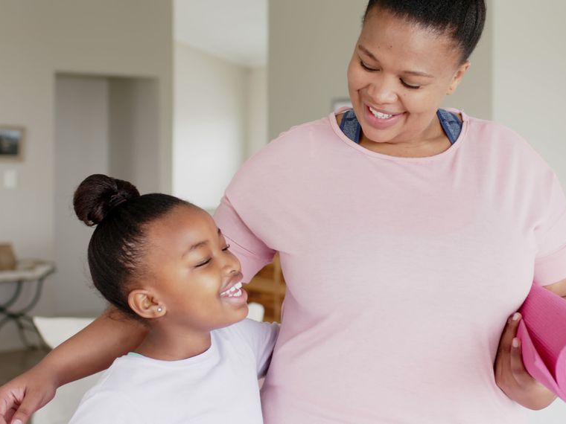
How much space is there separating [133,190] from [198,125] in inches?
378

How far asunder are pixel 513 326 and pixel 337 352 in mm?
232

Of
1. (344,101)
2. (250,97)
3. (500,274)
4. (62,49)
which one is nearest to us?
(500,274)

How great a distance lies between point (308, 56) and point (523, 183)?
11.3 feet

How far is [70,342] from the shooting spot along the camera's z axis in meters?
1.24

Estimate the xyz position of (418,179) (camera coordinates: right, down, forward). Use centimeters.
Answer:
(18, -4, 116)

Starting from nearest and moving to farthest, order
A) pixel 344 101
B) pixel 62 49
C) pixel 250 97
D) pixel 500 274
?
pixel 500 274
pixel 344 101
pixel 62 49
pixel 250 97

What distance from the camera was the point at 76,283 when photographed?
7.15 m

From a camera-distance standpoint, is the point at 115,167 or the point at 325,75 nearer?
the point at 325,75

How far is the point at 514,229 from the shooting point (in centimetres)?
112

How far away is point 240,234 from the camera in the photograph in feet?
4.20

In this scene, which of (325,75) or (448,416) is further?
(325,75)

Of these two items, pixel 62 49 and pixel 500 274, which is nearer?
pixel 500 274

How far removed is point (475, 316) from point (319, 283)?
0.21 meters

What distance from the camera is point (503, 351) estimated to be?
3.73 feet

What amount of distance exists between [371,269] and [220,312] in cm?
24

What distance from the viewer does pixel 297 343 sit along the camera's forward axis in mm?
1200

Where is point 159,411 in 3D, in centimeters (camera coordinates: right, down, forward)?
(-17, 27, 118)

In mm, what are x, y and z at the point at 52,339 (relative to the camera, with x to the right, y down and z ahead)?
(-554, 307, 2094)

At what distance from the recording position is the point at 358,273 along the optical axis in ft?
3.68

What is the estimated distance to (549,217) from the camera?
1151 millimetres

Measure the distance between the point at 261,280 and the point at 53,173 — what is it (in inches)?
94.3

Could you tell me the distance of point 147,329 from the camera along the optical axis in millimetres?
1306
